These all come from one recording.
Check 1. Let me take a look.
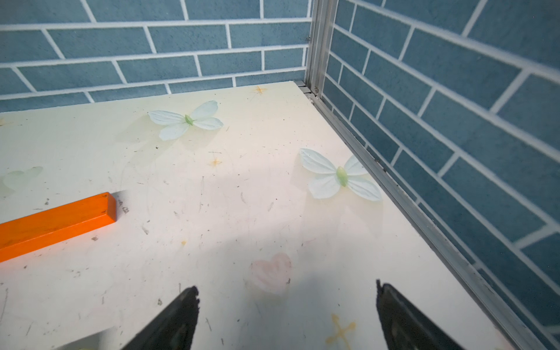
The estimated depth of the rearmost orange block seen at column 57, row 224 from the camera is 17.2 cm.
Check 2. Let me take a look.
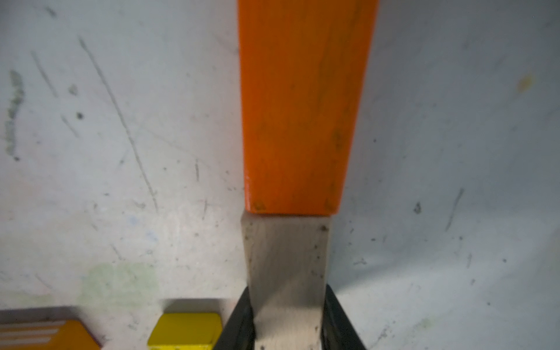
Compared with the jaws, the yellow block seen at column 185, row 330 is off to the left.
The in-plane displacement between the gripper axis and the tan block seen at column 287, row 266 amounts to 0.1 cm to the right and 3.3 cm up.
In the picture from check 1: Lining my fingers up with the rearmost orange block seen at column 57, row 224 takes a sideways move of 19.8 cm to the left.
